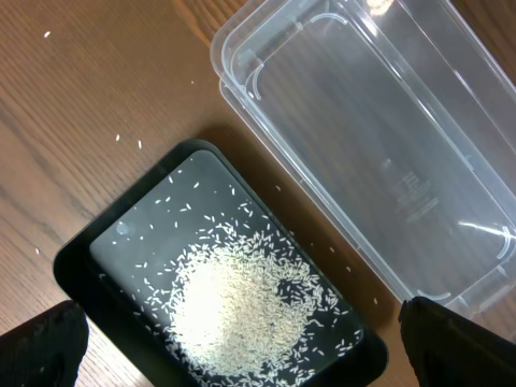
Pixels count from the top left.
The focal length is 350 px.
Centering the tool tip on the black tray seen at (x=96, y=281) calls for a sideways translation of 143 mm to the left.
The black tray has a depth from the camera of 345 mm.
